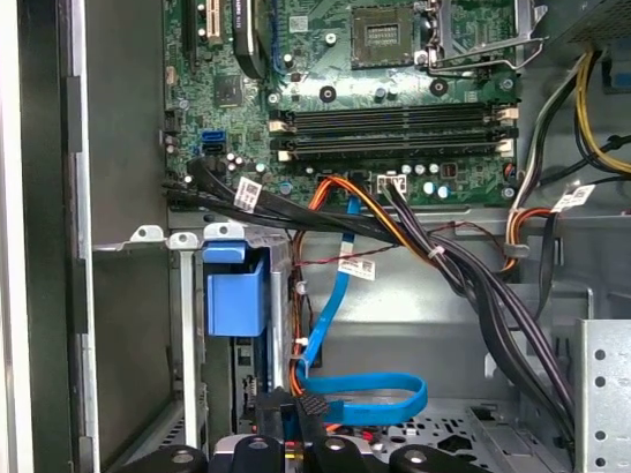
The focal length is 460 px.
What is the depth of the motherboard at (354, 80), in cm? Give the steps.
Physical span ≈ 24.6 cm
Endpoints: (165, 80), (518, 80)
Span in the image = 518 - 165 = 353 px
Distance from the camera = focal length * physical span / span in the image = 460 * 24.6 / 353 = 32.1 cm
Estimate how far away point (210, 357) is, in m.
0.201
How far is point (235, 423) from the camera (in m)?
0.200
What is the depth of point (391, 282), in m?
0.338
